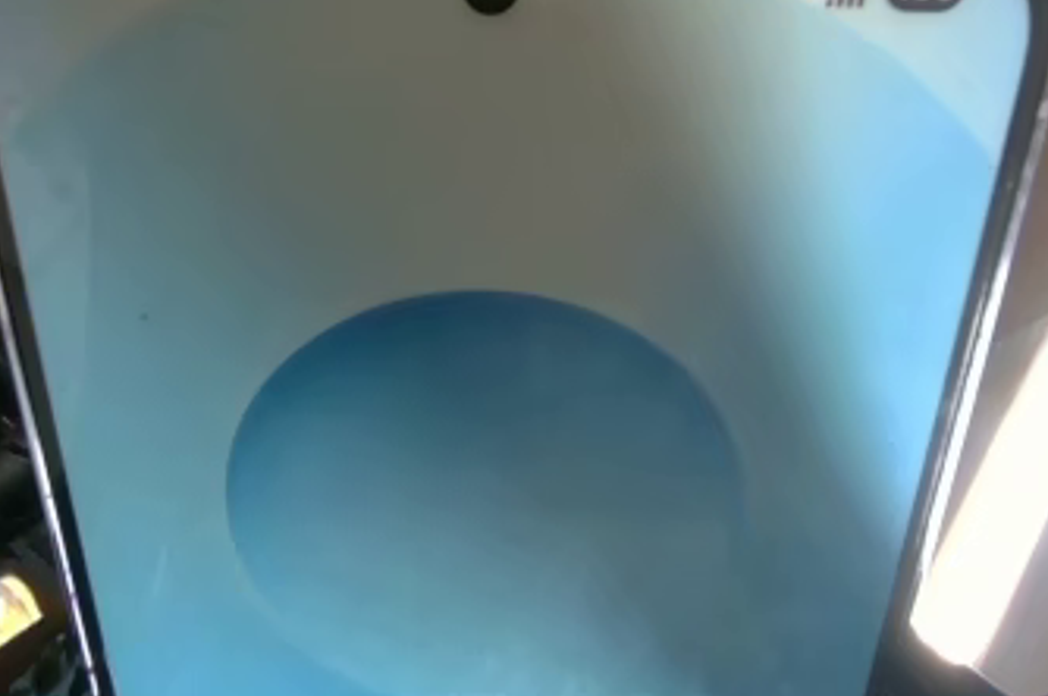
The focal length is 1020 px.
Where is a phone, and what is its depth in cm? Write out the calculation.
Location: (503, 183)
Edges: (20, 376), (974, 376)
Apparent size = 974 - 20 = 954 px
Real size ~ 7.1 cm
Distance from the camera = focal length * real size / apparent size = 1020 * 7.1 / 954 = 7.6 cm
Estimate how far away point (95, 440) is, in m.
0.079
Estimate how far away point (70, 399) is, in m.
0.077
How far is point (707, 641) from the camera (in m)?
0.087
